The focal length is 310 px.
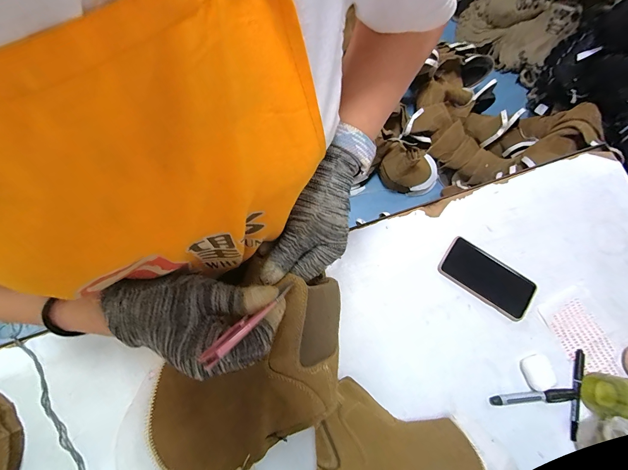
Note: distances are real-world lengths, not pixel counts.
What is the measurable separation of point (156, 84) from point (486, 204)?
615 mm

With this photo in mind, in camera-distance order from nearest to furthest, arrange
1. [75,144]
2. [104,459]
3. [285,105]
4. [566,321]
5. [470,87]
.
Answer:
[75,144]
[285,105]
[104,459]
[566,321]
[470,87]

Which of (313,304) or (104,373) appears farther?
(104,373)

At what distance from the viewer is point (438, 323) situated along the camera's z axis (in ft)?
1.771

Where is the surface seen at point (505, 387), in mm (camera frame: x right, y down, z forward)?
(320, 255, 520)

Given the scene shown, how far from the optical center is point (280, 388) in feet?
0.967

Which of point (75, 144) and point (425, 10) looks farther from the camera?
point (425, 10)

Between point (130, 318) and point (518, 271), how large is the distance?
0.608 m

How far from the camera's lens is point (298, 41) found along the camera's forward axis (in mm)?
161

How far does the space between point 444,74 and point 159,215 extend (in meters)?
1.656

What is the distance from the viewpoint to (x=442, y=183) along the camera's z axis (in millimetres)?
1497

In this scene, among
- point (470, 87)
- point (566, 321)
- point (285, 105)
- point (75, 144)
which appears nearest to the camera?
point (75, 144)

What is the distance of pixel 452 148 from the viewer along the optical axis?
149.3 centimetres

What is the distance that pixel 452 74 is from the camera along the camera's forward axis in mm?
1466

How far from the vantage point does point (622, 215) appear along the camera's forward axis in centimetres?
59.7

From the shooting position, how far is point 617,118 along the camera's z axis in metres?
1.172

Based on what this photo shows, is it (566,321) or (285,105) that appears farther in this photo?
(566,321)

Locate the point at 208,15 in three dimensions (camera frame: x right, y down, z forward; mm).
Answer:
(-46, -95, 135)

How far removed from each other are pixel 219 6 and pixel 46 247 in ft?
0.520

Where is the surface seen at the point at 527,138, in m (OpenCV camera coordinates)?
(0.938, -0.425, 1.368)

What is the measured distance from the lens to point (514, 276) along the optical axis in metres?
0.564

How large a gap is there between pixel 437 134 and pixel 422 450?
1.380 m

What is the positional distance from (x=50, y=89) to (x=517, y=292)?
65.9cm
